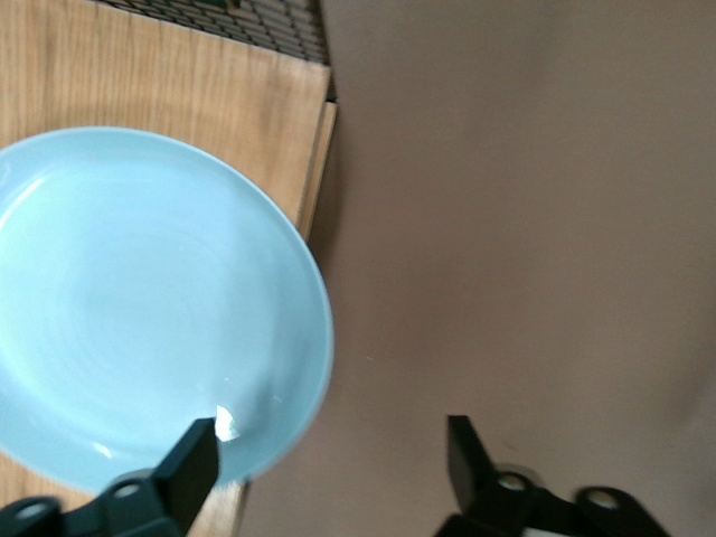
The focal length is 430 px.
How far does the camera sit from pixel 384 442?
440 millimetres

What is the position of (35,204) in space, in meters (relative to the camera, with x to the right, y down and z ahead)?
(-0.143, -0.029, 0.188)

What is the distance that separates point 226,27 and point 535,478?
0.489 metres

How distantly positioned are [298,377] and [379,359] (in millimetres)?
219

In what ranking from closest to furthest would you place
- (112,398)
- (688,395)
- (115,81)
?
(115,81) → (112,398) → (688,395)

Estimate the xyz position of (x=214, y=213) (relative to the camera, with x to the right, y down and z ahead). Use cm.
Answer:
(-6.4, -2.5, 18.9)

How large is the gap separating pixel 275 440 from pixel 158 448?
0.065 m

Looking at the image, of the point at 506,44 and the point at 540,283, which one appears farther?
the point at 540,283

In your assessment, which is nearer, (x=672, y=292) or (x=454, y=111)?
(x=454, y=111)

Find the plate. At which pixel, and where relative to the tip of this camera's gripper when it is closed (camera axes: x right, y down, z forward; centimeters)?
[134,303], offset (-9.5, -4.4, 3.8)

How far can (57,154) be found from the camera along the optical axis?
177 millimetres

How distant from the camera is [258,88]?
18.6 cm

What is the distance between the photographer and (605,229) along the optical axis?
1.253 feet

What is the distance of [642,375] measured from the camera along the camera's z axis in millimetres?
424

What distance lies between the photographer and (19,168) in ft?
0.583

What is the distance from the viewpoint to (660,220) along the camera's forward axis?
0.381m

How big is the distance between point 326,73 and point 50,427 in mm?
212

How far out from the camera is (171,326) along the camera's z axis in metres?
0.205
